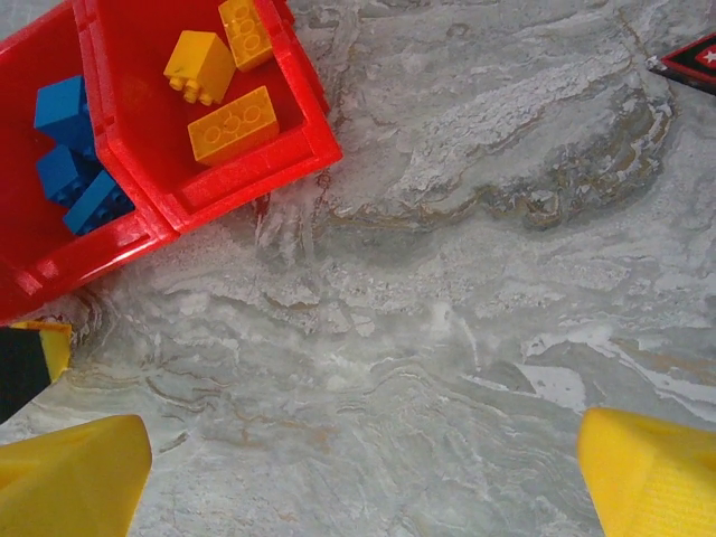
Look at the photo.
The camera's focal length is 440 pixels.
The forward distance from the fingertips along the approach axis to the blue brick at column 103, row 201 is 23 centimeters.
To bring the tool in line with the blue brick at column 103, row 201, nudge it left.
